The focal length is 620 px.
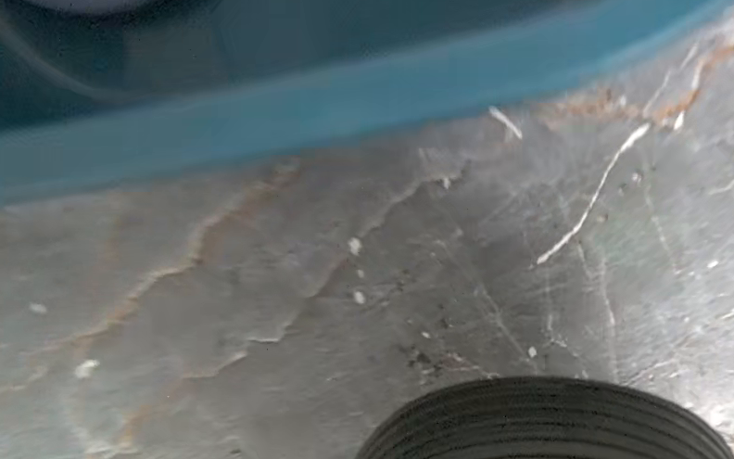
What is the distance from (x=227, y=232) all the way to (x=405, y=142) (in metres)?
0.040

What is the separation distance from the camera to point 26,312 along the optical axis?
15.2cm

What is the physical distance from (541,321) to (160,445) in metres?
0.086

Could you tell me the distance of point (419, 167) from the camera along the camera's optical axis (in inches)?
5.00

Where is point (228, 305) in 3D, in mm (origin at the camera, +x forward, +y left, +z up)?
(140, 27, -15)

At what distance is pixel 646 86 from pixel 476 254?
4.5cm

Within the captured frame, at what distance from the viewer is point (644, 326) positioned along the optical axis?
0.382ft

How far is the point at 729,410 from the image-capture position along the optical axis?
11.2 cm

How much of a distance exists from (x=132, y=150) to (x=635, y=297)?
9.1 centimetres

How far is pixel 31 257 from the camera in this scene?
0.150 metres

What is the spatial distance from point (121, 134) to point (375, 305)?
2.83 inches

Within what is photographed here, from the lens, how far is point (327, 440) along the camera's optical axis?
0.136 meters

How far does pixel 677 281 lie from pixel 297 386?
0.268 ft

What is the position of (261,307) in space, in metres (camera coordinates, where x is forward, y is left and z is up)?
(0.138, 0.020, -0.016)

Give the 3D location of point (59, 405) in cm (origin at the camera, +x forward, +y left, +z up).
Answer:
(15.1, 6.3, -3.6)

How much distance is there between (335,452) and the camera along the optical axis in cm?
13.6

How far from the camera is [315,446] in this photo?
0.137 meters

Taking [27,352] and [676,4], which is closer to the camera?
[676,4]

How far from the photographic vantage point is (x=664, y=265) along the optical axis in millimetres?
115
